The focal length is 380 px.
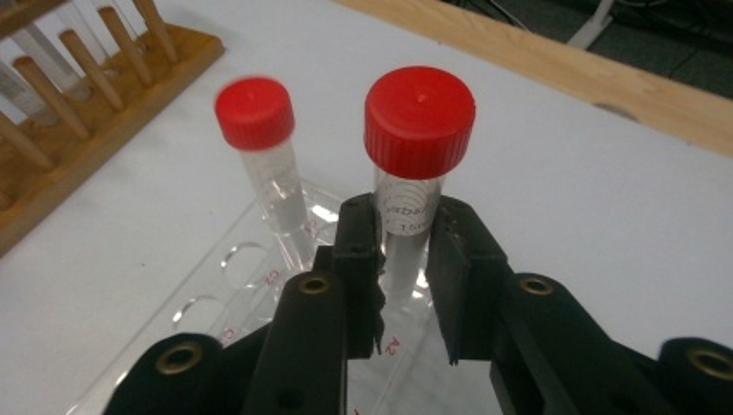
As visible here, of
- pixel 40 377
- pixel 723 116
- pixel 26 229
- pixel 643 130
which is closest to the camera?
pixel 40 377

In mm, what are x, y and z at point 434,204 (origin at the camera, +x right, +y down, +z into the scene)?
(15, 0, 82)

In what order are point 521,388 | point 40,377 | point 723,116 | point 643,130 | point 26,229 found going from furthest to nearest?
1. point 723,116
2. point 643,130
3. point 26,229
4. point 40,377
5. point 521,388

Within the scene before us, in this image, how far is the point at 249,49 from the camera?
1.094 ft

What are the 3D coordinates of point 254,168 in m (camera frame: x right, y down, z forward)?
(-0.034, -0.012, 0.115)

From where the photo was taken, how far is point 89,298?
204 millimetres

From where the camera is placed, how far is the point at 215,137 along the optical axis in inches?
10.72

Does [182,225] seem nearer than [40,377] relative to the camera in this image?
No

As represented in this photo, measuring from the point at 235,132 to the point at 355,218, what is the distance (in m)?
0.041

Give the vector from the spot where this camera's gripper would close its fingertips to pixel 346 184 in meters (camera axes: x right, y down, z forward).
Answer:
(-0.021, -0.021, 0.132)

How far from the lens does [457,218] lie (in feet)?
0.282

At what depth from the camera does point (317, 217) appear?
0.758ft

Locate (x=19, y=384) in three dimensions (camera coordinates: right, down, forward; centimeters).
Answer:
(-16.6, 8.5, 18.0)

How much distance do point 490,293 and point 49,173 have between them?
0.917 feet

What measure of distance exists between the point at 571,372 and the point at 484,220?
18.2 centimetres

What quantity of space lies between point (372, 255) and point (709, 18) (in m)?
2.017

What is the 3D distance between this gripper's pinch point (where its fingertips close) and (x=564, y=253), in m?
0.145

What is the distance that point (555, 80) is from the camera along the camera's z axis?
0.328 meters

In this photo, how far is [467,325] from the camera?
7.6 centimetres

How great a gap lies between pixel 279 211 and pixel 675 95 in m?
0.356

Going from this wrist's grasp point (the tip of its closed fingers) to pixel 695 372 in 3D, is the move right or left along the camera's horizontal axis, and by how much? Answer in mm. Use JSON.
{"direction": "right", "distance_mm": 38}

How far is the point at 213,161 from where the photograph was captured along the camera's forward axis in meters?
0.259

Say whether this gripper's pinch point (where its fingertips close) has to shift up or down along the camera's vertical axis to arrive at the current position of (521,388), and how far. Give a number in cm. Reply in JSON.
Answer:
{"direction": "down", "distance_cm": 2.6}

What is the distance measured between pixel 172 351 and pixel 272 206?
77mm

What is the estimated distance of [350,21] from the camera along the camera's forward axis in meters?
0.355

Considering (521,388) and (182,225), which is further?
(182,225)

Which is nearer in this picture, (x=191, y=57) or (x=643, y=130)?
(x=643, y=130)
